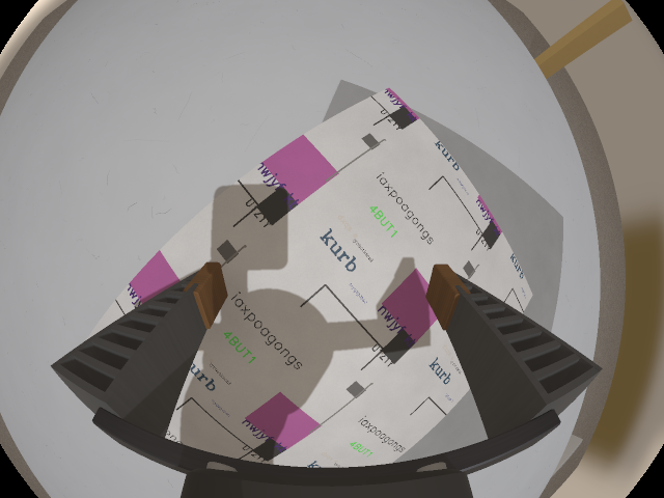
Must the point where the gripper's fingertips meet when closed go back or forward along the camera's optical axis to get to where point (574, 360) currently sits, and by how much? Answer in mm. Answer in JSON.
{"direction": "back", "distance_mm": 69}

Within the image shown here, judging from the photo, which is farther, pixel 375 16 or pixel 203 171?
pixel 375 16

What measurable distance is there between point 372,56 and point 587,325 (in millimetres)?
427

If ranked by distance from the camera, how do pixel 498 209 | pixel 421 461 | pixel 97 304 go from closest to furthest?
pixel 421 461 → pixel 97 304 → pixel 498 209

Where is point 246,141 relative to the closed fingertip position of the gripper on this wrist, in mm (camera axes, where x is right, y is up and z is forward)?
(-48, 79, 15)

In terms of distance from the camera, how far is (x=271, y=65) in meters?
0.132

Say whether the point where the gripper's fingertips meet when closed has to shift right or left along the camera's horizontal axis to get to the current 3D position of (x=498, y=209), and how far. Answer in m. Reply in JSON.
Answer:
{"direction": "right", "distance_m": 0.133}

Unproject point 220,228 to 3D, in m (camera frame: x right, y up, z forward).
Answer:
(-0.059, 0.011, 0.117)

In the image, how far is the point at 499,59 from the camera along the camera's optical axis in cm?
19.3

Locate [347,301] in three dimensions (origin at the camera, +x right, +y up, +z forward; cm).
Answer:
(0.8, -2.8, 12.7)

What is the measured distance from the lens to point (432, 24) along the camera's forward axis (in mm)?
173

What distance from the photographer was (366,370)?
4.93 inches

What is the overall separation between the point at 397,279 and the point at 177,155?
15.1 centimetres

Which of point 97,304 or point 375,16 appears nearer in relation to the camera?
point 97,304

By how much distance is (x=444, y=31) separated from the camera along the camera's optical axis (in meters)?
0.176

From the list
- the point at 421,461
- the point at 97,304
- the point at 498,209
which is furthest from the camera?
the point at 498,209

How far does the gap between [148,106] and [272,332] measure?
176mm

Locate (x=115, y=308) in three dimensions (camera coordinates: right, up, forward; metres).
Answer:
(-0.131, -0.036, 0.100)

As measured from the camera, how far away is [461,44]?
0.178 metres

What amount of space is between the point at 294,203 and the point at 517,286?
0.597 feet

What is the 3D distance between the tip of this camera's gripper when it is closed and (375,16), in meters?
0.259

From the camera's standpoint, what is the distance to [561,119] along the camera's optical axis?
216 millimetres

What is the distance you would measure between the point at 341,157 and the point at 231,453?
20.0 centimetres

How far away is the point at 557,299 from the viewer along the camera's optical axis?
0.554 feet

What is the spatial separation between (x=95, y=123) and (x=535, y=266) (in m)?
0.390

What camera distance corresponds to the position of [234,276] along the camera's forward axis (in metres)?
0.117
